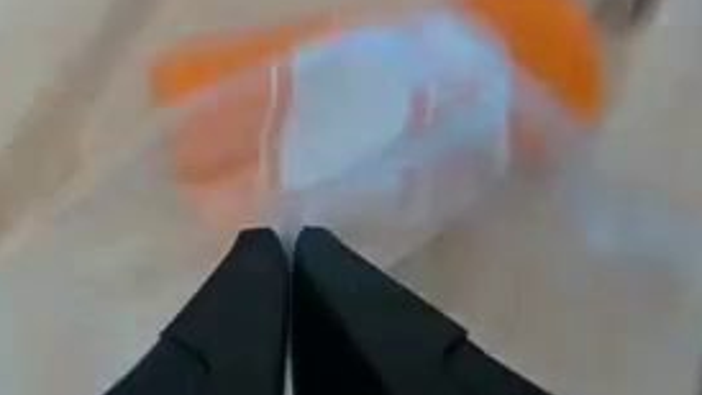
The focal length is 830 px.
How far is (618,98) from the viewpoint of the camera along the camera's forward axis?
10.82 inches

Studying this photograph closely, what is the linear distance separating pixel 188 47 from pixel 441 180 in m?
0.09

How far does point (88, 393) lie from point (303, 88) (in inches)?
4.26

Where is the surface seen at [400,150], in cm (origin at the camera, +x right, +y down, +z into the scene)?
(1.4, -1.4, 25.4)

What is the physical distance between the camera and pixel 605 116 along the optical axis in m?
0.27

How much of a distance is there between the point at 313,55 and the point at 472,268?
0.08 meters

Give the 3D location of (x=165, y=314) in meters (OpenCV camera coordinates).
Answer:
(-0.053, 0.033, 0.232)

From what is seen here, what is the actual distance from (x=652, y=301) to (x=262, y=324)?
0.21 metres

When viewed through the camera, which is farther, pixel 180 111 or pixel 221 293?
pixel 180 111

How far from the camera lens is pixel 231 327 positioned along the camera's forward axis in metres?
0.08

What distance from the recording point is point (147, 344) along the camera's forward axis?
0.23 m

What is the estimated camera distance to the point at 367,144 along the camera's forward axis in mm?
252

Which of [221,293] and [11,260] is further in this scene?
[11,260]

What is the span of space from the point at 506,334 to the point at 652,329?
0.04m

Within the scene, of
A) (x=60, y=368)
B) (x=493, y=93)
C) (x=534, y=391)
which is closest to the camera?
(x=534, y=391)

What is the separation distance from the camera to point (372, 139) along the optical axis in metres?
0.25

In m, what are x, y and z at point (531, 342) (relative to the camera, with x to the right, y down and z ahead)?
(0.049, 0.040, 0.251)

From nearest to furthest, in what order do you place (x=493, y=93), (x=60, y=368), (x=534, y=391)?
(x=534, y=391) → (x=60, y=368) → (x=493, y=93)

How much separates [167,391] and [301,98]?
0.19 m

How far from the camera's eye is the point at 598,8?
0.27 metres

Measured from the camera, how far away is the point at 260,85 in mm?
251

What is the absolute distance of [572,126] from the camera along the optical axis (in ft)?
0.87
